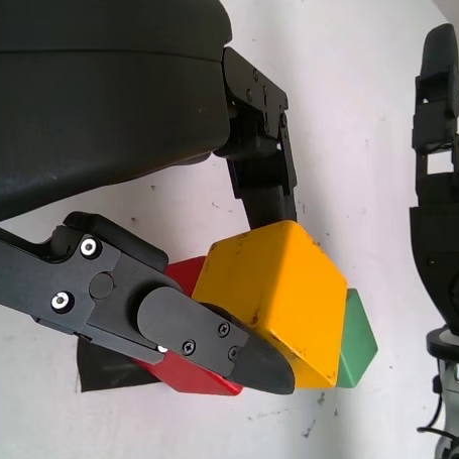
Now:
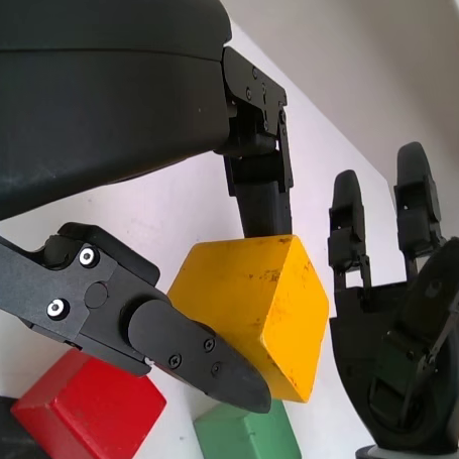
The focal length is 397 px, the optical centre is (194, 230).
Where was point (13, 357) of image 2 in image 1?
hidden
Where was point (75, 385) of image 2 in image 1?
hidden
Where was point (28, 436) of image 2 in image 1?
[127, 361]
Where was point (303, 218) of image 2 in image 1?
[371, 81]
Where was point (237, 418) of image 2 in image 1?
hidden
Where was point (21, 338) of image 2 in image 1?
hidden
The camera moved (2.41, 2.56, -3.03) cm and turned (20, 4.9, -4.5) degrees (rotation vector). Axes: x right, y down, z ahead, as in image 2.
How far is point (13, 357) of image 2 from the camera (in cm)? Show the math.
In image 1: hidden, so can't triangulate
Depth ≈ 20.0 cm
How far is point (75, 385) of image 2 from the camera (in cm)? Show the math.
In image 1: hidden, so can't triangulate
Depth ≈ 17.3 cm
